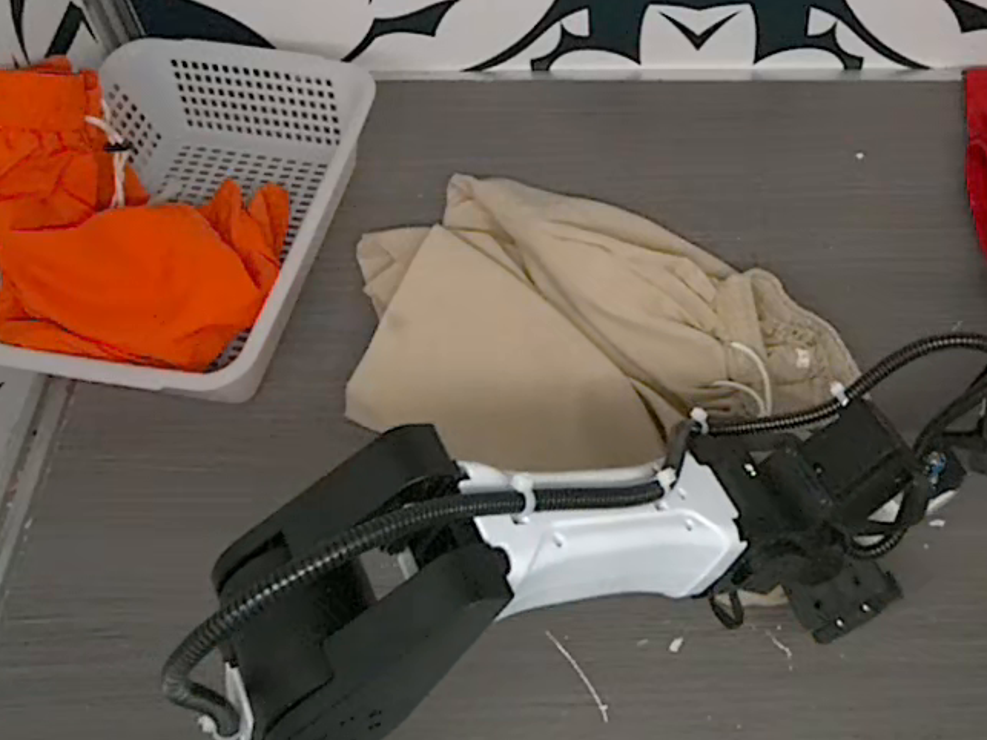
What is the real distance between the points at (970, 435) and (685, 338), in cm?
27.7
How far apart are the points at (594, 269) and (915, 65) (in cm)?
48.9
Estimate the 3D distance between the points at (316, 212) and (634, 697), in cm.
46.7
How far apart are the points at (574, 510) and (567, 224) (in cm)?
50.3
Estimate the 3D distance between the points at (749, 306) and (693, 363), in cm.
6.9
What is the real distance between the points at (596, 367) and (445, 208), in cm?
24.4
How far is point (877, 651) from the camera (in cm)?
86.4
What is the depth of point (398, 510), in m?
0.531
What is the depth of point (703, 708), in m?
0.842
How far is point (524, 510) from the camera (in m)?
0.511
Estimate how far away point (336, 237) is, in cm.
109.0
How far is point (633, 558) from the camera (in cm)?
57.9
